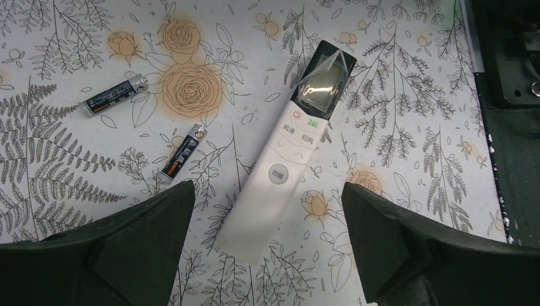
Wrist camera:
(1) Suppose the planner mirrors the frame horizontally. Which side, right or left, holds the battery at (130, 87)?
Solution: Right.
(2) Suppose this picture is shown in an ordinary, unmirrored preview. Does the battery at (130, 87) appear on the left or right side of the remote at (259, 210)?
Solution: Left.
